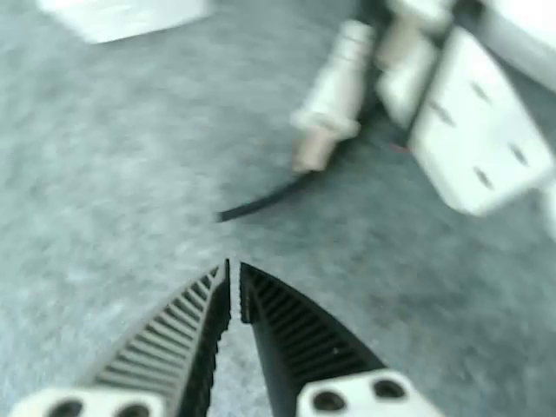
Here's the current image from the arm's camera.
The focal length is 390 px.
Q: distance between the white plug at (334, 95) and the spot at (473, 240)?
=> 6.3 cm
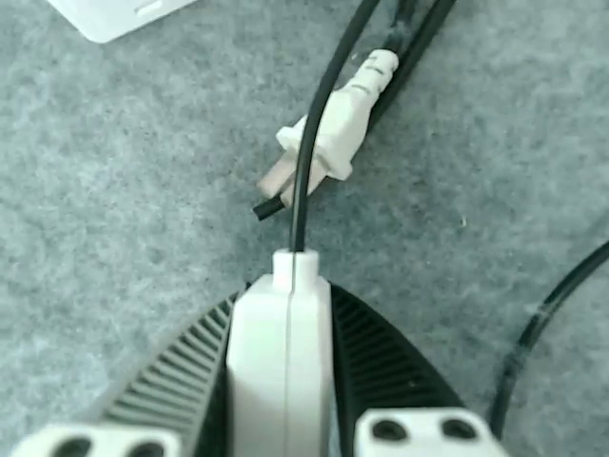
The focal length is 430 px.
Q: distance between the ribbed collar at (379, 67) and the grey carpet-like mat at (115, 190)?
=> 7.8 cm
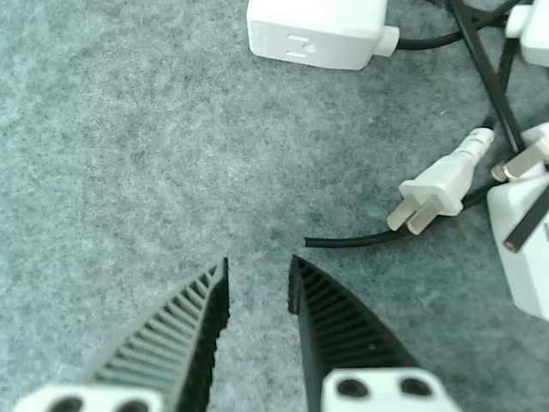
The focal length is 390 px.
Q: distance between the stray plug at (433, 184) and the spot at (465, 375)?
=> 6.9 cm
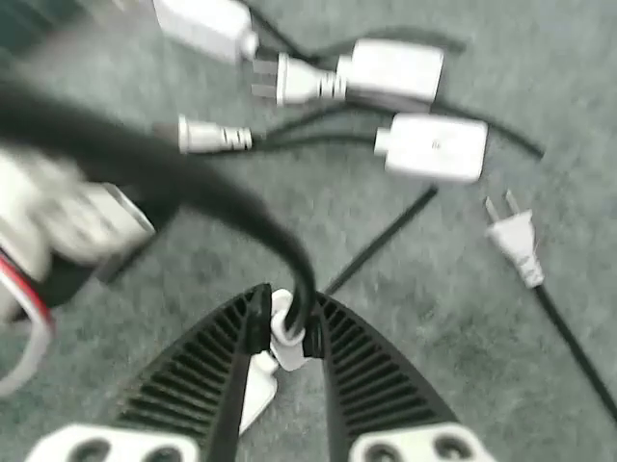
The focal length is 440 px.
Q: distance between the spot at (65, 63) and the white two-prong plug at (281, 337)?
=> 24.1 cm
